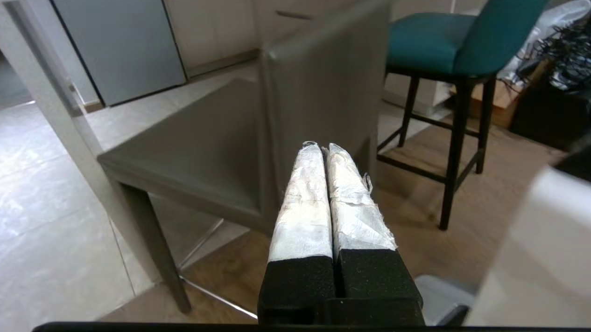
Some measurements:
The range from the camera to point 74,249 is 113.0 centimetres.
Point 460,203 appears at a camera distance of 116.3 centimetres.
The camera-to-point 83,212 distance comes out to 128.3 centimetres.
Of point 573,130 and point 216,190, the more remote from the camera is point 573,130.
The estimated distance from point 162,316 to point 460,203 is 111.0 centimetres.
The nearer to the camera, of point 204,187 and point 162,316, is point 204,187.
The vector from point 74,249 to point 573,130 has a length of 208.6 centimetres.
